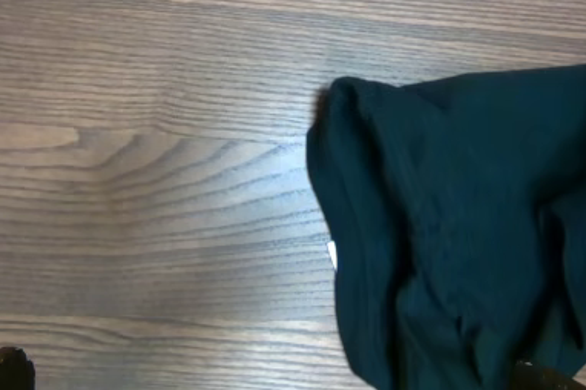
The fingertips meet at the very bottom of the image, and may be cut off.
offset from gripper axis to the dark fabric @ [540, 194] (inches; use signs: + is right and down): (7.5, 3.1)
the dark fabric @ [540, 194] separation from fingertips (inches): 12.8
